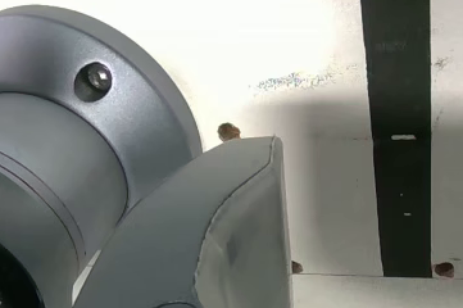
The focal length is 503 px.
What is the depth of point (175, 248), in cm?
8.6
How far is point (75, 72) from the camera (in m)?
0.165
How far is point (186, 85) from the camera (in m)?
0.179
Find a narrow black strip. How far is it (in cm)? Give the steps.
Pixel: (395, 72)
Edge pixels: (367, 79), (429, 78)
Size in the image = √((429 − 367)² + (79 − 78)²) = 62 px
Actual size ≈ 2.0 cm
Distance from the camera = focal length × actual size / size in the image = 503 × 2.0 / 62 = 16.2 cm
